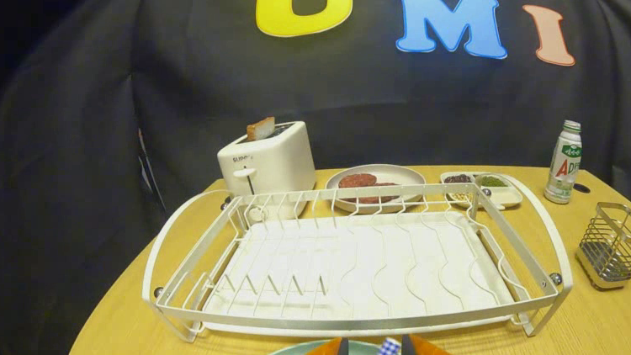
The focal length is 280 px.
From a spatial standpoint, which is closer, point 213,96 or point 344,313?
point 344,313

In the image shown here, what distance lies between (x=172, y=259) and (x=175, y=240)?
76mm

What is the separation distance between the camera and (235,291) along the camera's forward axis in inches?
12.24

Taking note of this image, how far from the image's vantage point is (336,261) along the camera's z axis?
0.343m

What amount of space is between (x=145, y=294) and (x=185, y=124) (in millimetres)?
703

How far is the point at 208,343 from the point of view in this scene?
237mm

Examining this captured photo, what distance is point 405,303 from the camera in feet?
0.825

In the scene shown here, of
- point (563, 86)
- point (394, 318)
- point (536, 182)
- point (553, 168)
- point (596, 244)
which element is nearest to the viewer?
point (394, 318)

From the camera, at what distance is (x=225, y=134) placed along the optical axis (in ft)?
2.586

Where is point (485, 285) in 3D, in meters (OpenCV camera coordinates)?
(0.194, 0.137, 0.248)

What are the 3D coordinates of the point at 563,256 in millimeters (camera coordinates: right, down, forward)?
(197, 63, 146)

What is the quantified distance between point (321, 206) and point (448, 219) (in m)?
0.230

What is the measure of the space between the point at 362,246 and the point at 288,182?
171 mm

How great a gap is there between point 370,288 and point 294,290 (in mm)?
92

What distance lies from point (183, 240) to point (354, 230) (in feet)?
1.080

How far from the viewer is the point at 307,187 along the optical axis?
543mm

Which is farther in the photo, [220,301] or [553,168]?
[553,168]

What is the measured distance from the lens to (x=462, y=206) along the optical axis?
0.432 metres

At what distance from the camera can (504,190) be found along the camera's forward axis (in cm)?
45.5

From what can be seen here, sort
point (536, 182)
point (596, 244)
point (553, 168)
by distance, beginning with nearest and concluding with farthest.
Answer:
point (596, 244) < point (553, 168) < point (536, 182)

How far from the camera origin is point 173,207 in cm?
87.5

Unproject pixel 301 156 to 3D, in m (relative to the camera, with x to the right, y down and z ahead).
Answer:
(-0.028, -0.047, 0.537)
